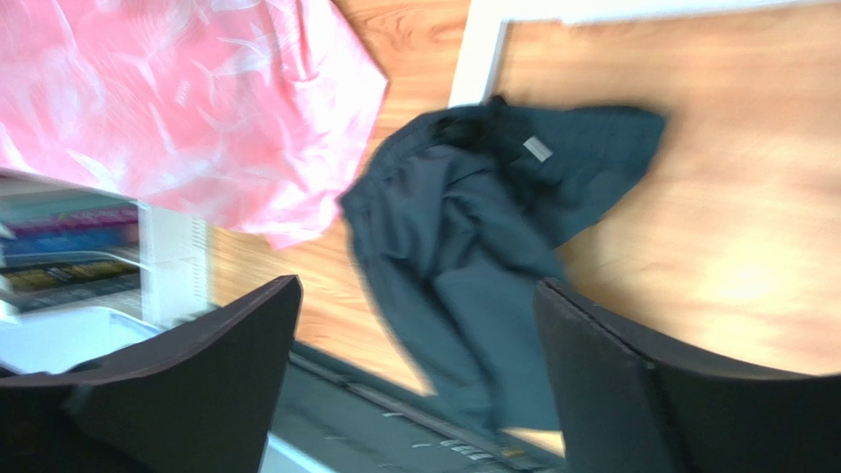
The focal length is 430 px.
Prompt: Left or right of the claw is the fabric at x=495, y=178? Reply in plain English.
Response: From what I can see, right.

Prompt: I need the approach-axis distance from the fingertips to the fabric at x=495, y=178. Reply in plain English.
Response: Roughly 0.165 meters.

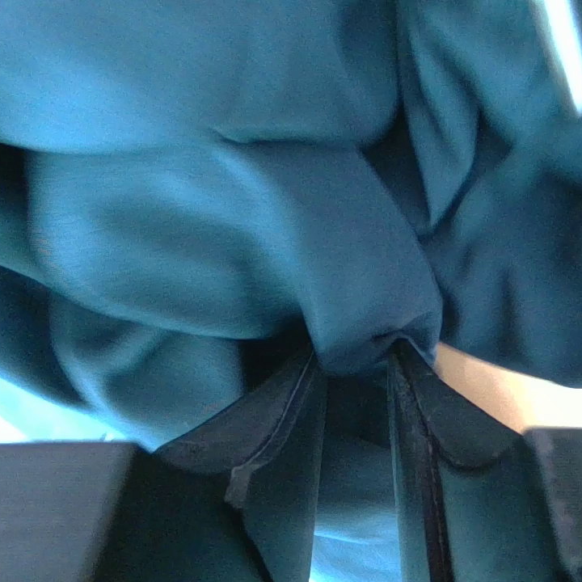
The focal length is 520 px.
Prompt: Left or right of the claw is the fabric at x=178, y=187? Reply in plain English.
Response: From what I can see, left.

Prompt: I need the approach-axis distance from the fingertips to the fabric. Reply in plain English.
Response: Roughly 0.011 meters.

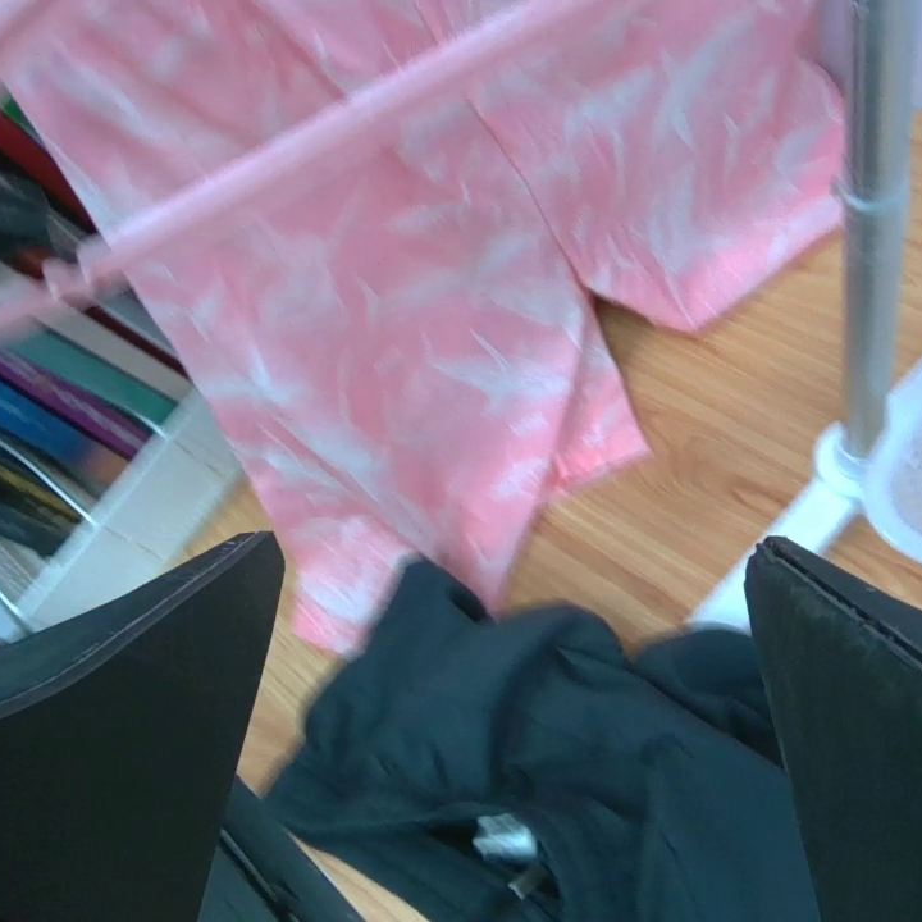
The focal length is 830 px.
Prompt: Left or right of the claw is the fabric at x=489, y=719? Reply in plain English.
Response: From what I can see, left.

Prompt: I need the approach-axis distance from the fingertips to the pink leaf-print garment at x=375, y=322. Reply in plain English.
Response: Roughly 0.314 meters.

